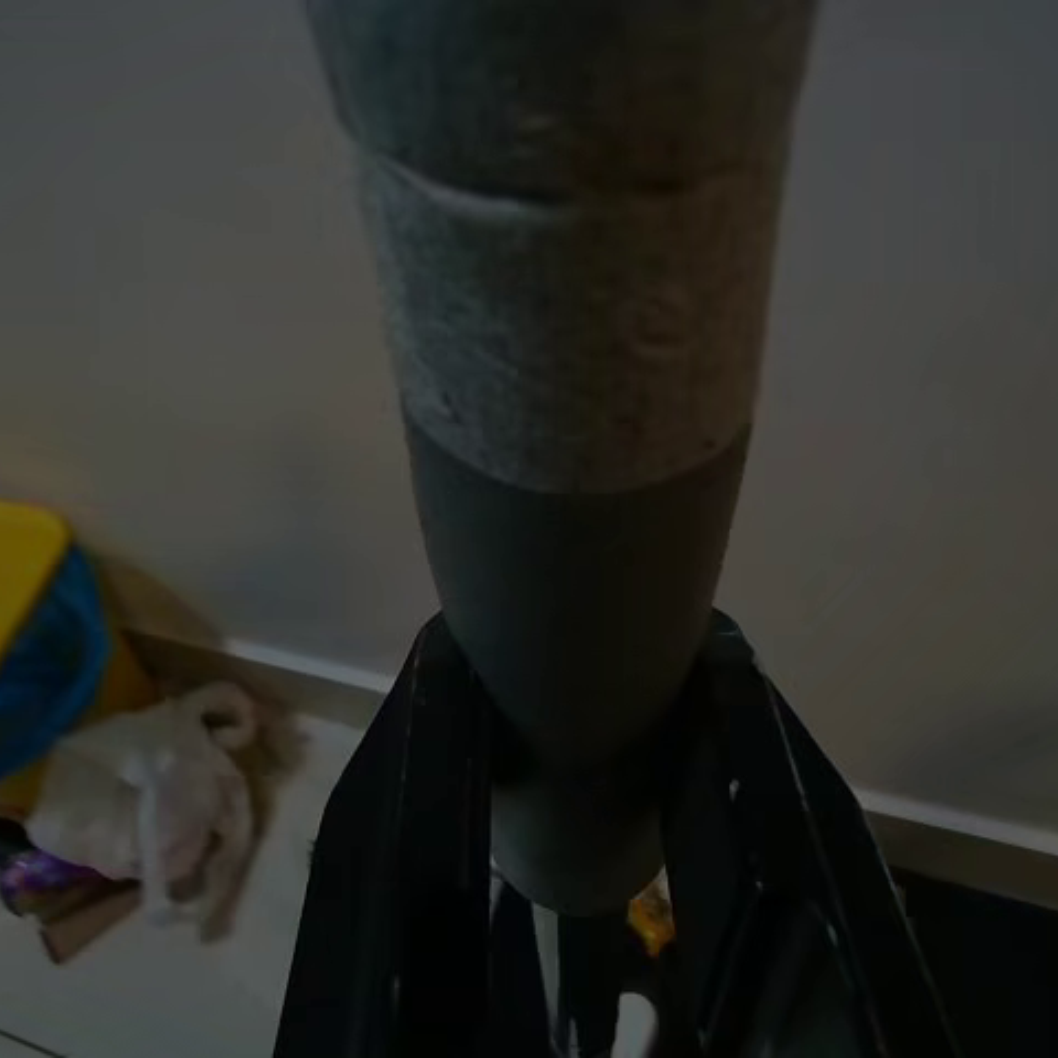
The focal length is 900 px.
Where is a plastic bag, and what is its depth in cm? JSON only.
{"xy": [144, 799], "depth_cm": 78.9}
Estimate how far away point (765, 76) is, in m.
0.053
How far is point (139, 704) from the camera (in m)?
0.882
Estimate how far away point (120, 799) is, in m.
0.788
